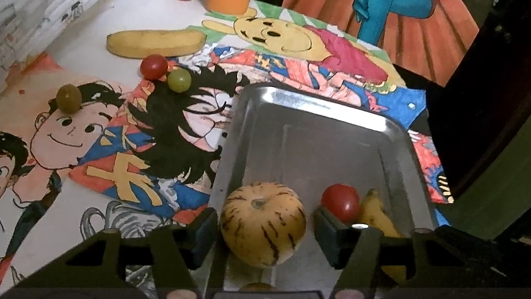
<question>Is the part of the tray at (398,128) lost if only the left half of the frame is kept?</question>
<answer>yes</answer>
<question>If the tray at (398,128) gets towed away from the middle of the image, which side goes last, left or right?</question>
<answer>left</answer>
